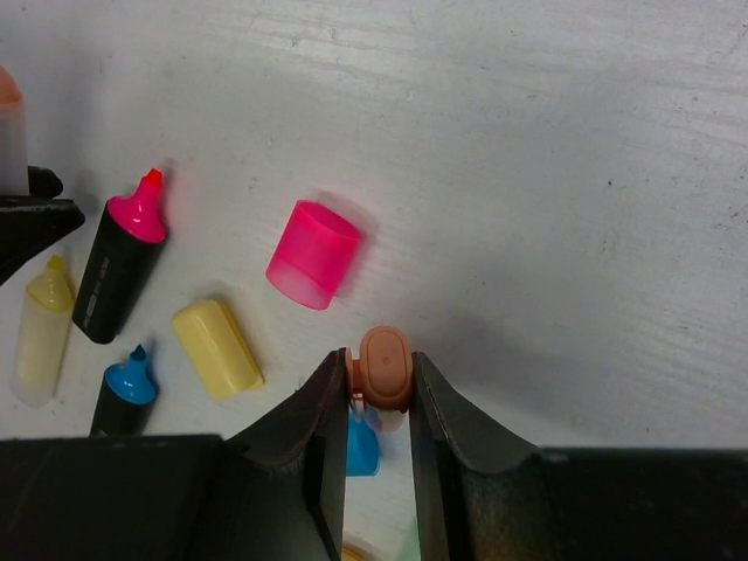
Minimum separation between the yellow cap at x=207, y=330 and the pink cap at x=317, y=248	3 cm
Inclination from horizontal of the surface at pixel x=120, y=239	4°
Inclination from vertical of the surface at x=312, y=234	86°
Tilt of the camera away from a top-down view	29°
